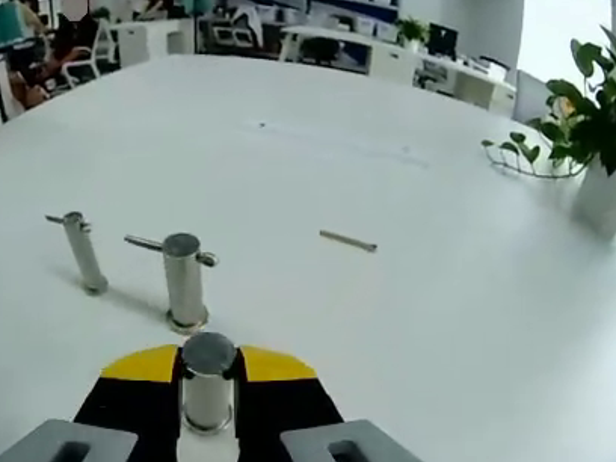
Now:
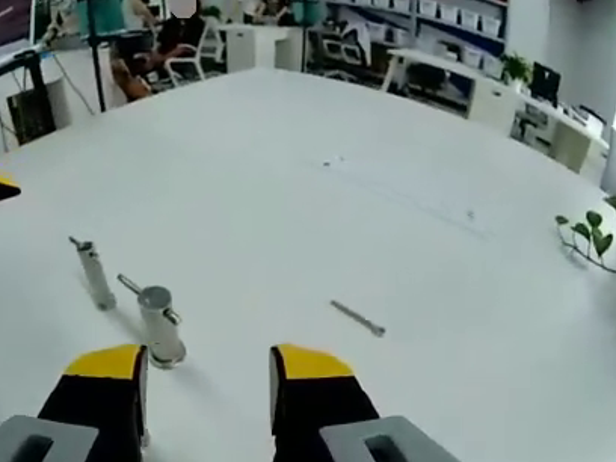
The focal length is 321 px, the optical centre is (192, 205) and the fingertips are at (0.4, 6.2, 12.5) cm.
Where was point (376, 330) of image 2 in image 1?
[368, 247]
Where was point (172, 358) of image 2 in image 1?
[196, 322]
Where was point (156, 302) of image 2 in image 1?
[184, 249]
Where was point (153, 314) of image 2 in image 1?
[182, 263]
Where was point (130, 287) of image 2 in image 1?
[144, 244]
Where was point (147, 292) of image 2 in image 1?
[171, 241]
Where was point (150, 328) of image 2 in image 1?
[173, 288]
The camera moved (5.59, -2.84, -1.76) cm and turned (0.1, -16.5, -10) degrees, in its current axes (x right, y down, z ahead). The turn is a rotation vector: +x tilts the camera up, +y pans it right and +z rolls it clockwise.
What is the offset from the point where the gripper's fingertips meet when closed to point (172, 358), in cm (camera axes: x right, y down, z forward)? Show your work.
Match in image 1: (196, 322)
Lens distortion: large, but it mostly cancels out here
Corrected for the turn = (196, 322) rotated by (-0.1, 16.5, 10) degrees = (269, 334)
Parallax in x = 269 - 172 = 97 px
Pixels from centre = 269 - 192 = 77 px
Depth = (focal length × move right - pixels from centre × move ahead) / parallax = (321 × 5.59 - 77 × (-1.76)) / 97 = (1794.39 - (-135.52)) / 97 = 1929.91 / 97 = 19.9 cm
Right of the camera ≈ -1.4 cm
Down from the camera ≈ 10.4 cm
From the fingertips = (right, down, depth) - fingertips = (-1.4, 10.4, 19.9) - (0.4, 6.2, 12.5) = (-1.8, 4.2, 7.4) cm
Would closing now pinch that exact spot? no
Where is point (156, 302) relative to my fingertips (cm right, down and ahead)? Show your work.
Match in image 1: (184, 249)
Lens distortion: small
Corrected for the turn = (184, 249) rotated by (-0.1, 16.5, 10) degrees = (270, 257)
Parallax in x = 270 - 156 = 114 px
Pixels from centre = 270 - 192 = 78 px
Depth = (focal length × move right - pixels from centre × move ahead) / parallax = (321 × 5.59 - 78 × (-1.76)) / 114 = (1794.39 - (-137.28)) / 114 = 1931.67 / 114 = 16.9 cm
Right of the camera ≈ -2.0 cm
Down from the camera ≈ 5.3 cm
From the fingertips = (right, down, depth) - fingertips = (-2.0, 5.3, 16.9) - (0.4, 6.2, 12.5) = (-2.4, -0.9, 4.4) cm
Would closing now pinch that exact spot? no
